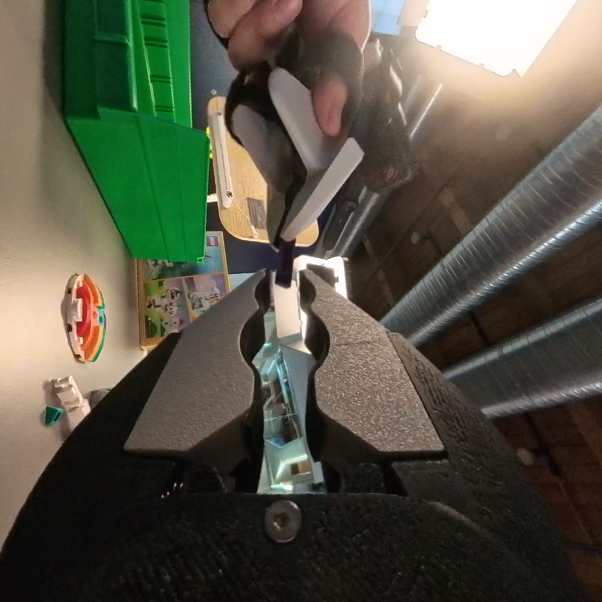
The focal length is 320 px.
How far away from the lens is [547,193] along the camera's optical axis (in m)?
1.754

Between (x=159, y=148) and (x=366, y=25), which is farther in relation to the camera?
(x=159, y=148)

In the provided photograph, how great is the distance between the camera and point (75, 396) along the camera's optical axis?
17.8 cm

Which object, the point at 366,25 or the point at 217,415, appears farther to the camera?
the point at 366,25

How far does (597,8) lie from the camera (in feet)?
6.266

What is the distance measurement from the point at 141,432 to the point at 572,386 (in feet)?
7.790

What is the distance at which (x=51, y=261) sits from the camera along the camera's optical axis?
0.599 ft

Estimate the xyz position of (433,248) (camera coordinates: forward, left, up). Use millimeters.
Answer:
(3334, -1353, 534)

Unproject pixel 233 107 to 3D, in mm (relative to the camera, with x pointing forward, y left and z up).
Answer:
(171, 37, 105)

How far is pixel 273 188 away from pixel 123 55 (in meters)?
0.172

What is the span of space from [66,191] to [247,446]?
0.239m

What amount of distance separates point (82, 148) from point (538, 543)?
33.2cm

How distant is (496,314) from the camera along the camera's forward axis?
2928mm

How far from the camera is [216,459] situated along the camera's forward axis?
0.219 ft

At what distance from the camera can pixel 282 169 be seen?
0.184 m

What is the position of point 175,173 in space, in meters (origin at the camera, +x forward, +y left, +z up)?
(0.287, 0.116, 0.117)

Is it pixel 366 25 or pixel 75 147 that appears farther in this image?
pixel 75 147

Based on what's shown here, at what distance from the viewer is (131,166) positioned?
0.273 m

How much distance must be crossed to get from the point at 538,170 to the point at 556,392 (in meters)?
1.257

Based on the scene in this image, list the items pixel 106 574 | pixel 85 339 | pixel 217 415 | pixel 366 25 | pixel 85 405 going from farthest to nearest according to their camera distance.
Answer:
pixel 85 339 > pixel 85 405 > pixel 366 25 > pixel 217 415 > pixel 106 574

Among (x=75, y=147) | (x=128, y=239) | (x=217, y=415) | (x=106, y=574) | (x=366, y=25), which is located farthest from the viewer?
(x=128, y=239)

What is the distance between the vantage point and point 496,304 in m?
2.919

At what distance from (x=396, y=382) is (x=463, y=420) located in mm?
16
